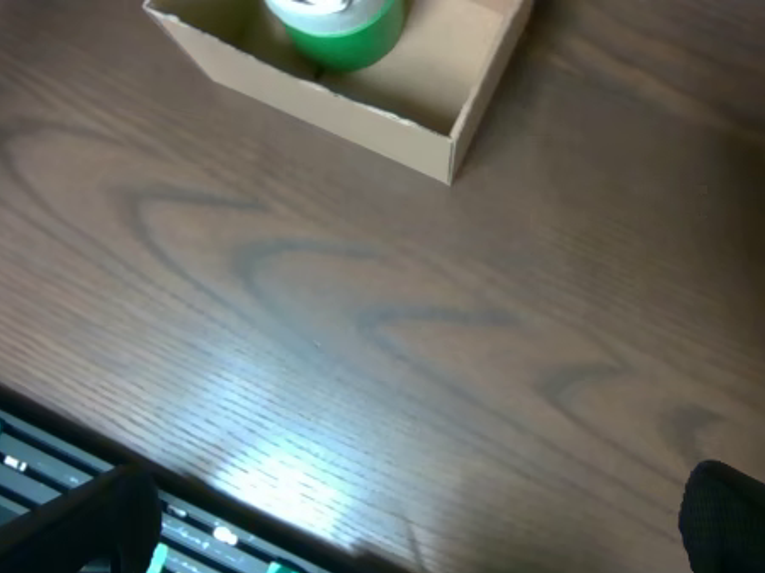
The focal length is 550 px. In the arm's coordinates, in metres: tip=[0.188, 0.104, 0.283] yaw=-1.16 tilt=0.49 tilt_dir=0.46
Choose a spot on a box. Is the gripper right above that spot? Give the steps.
Box: at (405, 87)
Where the gripper would land: (429, 378)
Gap right in the image ≈ -0.017 m
Gap up in the image ≈ 0.207 m
Image right, in the arm's axes = (cos(yaw), sin(yaw)) = (cos(-1.16), sin(-1.16)) = (0.399, -0.917)
Image up, in the arm's axes = (-sin(yaw), cos(yaw)) = (0.917, 0.399)
Move = gap right × image right + gap up × image up = -0.017 × (0.399, -0.917) + 0.207 × (0.917, 0.399) = (0.183, 0.098) m
Target = tip + move = (0.188, 0.104) + (0.183, 0.098) = (0.371, 0.202) m
Distance to move = √(0.183² + 0.098²) = 0.208 m
Lined up (within 0.02 m)? 0.208 ≥ 0.02, so no
